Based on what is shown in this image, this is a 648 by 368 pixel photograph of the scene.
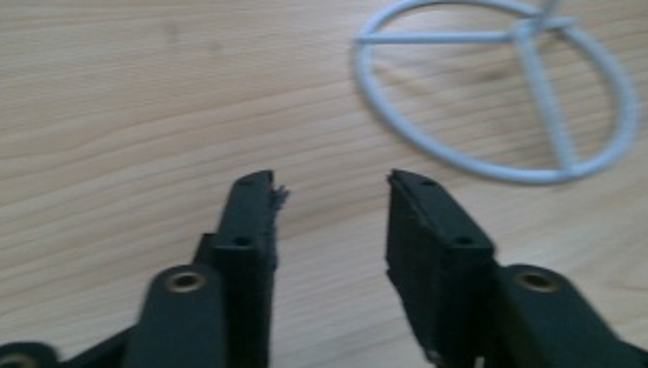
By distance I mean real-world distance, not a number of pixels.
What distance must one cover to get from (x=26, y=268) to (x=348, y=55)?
0.174 metres

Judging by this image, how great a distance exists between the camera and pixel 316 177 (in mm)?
188

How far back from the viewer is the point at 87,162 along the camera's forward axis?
0.179 metres

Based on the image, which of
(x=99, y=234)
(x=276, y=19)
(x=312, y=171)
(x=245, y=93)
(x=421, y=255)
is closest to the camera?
(x=421, y=255)

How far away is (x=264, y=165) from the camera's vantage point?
7.45 inches

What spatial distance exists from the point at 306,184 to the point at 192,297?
0.121 m

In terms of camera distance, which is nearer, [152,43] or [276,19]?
[152,43]

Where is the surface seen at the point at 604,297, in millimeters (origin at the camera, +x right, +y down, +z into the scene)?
(100, 41, 172)

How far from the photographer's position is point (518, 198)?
19.4 centimetres

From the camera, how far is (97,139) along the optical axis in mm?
187

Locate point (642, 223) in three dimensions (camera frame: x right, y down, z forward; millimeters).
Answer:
(127, 16, 194)

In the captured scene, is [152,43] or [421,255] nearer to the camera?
[421,255]

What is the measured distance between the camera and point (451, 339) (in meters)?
0.081

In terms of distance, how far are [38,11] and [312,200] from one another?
0.614 feet

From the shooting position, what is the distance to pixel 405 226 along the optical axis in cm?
9.4

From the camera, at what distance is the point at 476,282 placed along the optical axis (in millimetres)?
77

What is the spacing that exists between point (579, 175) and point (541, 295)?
6.06 inches

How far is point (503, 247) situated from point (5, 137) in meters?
0.209

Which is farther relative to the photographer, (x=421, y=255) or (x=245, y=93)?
(x=245, y=93)

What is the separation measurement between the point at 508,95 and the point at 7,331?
23.3cm

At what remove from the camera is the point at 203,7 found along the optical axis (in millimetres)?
249

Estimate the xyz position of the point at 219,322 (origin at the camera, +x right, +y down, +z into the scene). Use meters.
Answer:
(-0.014, 0.019, 0.062)

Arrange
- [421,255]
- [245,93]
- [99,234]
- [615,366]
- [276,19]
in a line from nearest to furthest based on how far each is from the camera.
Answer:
[615,366] < [421,255] < [99,234] < [245,93] < [276,19]
